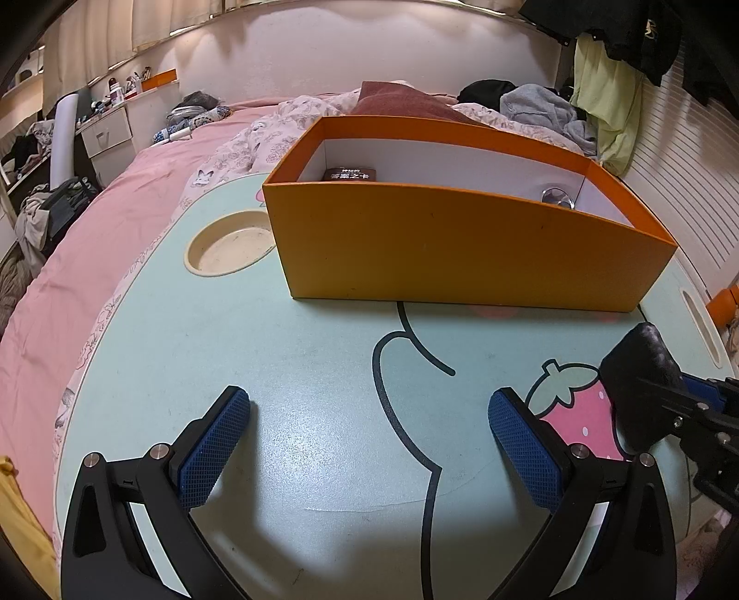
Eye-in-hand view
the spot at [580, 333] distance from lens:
5.3 in.
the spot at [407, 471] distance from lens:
3.7 in.
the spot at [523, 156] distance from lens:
7.1 in.
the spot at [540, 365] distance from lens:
4.8 in.
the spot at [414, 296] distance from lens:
5.6 in.
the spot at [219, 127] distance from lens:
33.8 in.
